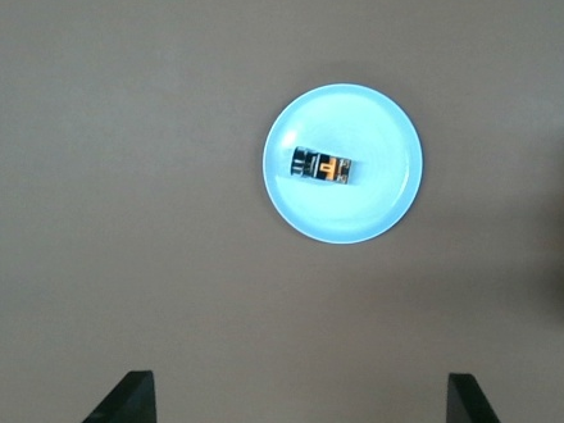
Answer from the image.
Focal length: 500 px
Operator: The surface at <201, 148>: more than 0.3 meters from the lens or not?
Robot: Yes.
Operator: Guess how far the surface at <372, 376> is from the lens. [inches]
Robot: 24 inches.
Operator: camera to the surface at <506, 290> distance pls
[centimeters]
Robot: 59 centimeters.
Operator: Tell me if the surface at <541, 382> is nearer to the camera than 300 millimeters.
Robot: No.
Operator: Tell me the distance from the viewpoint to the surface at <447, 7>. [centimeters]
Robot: 57 centimeters.
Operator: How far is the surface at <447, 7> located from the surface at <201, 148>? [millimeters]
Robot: 336 millimeters.
